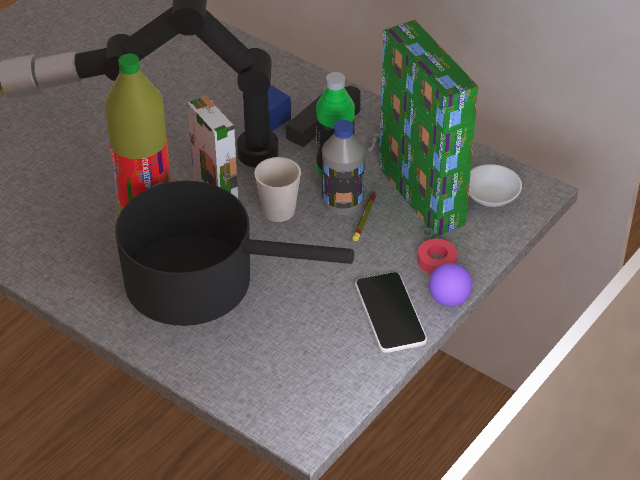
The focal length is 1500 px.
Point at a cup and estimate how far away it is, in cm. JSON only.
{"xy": [278, 187], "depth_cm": 234.0}
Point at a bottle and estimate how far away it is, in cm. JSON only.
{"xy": [343, 170], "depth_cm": 234.8}
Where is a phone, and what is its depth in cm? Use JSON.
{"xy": [390, 312], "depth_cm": 225.5}
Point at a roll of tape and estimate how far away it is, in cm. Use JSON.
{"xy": [435, 249], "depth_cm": 234.7}
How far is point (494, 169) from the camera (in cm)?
246.3
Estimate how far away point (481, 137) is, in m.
2.858
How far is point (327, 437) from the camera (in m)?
2.099
